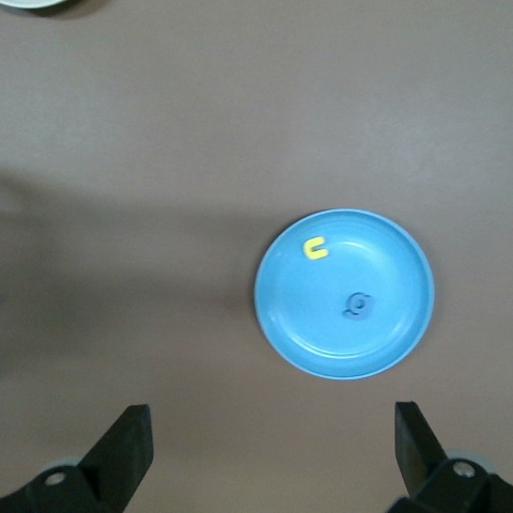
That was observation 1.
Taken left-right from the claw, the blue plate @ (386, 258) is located 11 cm right.
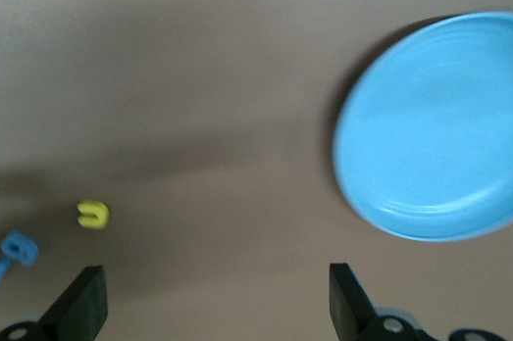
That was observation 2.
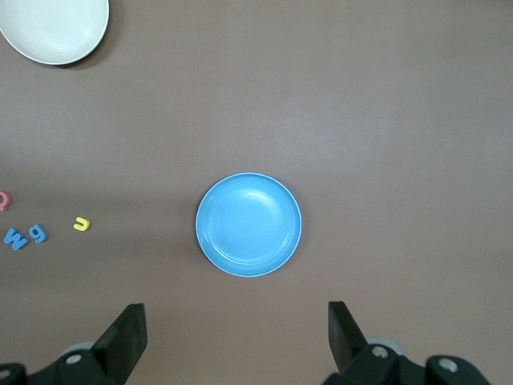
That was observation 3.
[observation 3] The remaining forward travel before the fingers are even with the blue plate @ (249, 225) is 43 cm.
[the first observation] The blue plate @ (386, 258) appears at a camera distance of 47 cm.
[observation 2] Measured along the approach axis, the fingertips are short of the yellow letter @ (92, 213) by 19 cm.
